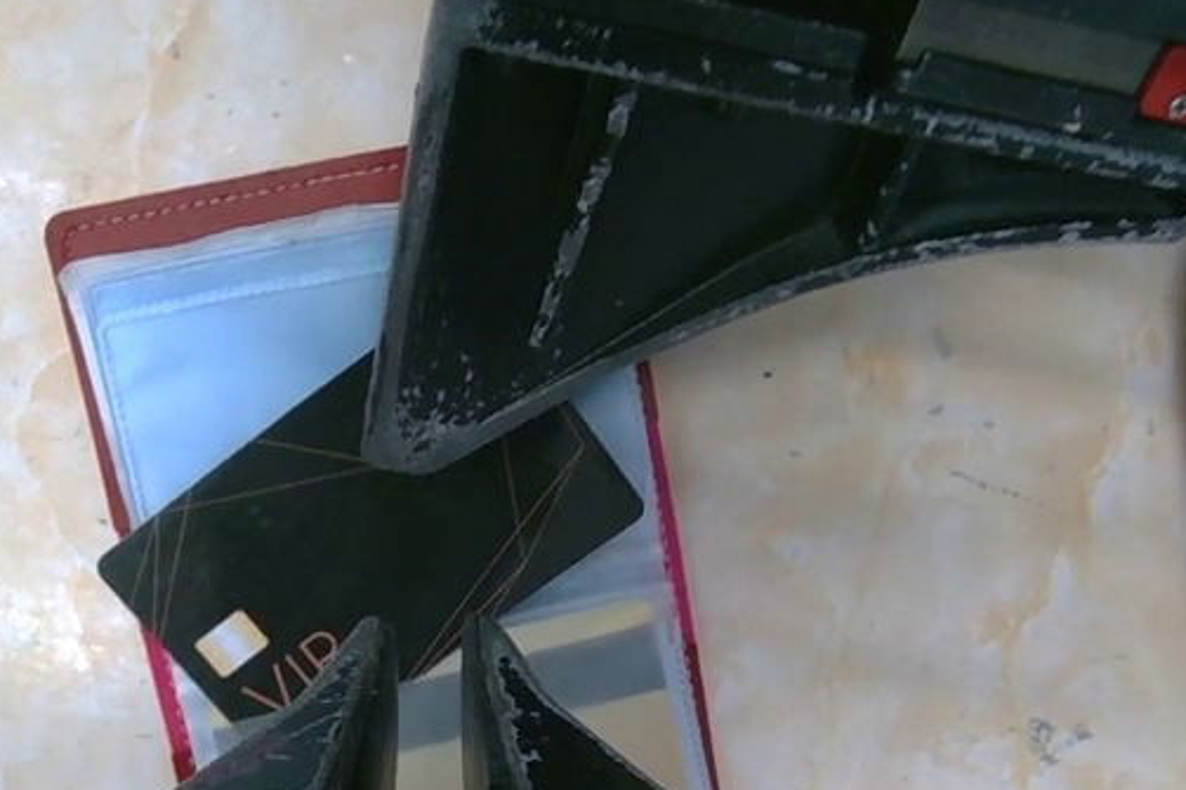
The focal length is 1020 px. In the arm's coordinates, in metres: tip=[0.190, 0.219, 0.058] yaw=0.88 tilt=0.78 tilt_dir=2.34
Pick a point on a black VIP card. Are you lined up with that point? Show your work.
Black VIP card: at (305, 543)
Spot straight below the gripper: (407, 595)
Gap right in the image ≈ -0.018 m
Gap up in the image ≈ 0.010 m
Image right, in the arm's axes = (cos(yaw), sin(yaw)) = (cos(0.88), sin(0.88)) = (0.637, 0.771)
Image up, in the arm's axes = (-sin(yaw), cos(yaw)) = (-0.771, 0.637)
Move = gap right × image right + gap up × image up = -0.018 × (0.637, 0.771) + 0.010 × (-0.771, 0.637) = (-0.019, -0.008) m
New position = tip + move = (0.190, 0.219) + (-0.019, -0.008) = (0.171, 0.211) m
Distance to move = √((-0.019)² + (-0.008)²) = 0.021 m
Lined up (within 0.02 m)? 0.021 ≥ 0.02, so no
